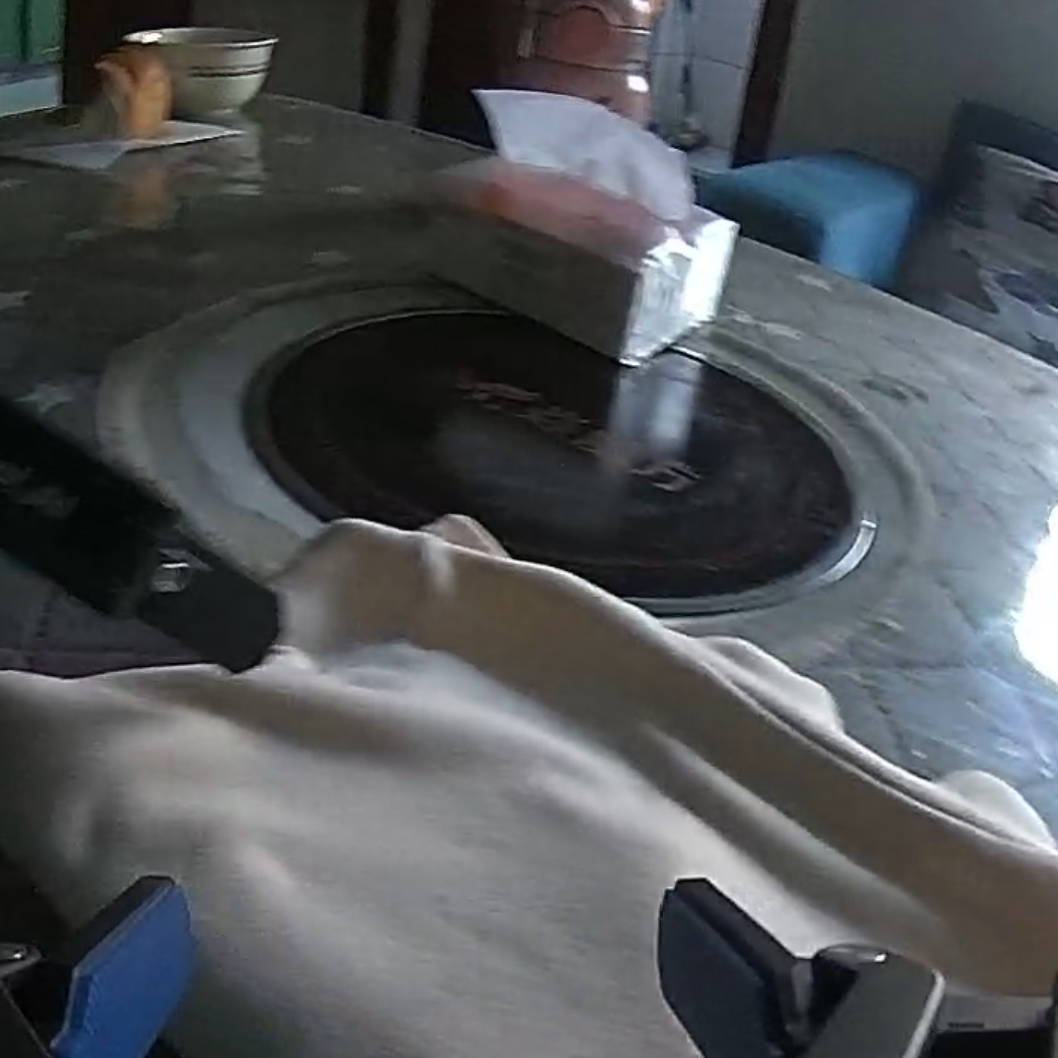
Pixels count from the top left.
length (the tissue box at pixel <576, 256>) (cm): 14.1
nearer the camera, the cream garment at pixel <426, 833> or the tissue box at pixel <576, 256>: cream garment
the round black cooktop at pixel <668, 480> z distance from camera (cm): 40.3
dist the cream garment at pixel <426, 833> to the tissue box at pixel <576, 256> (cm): 33.4
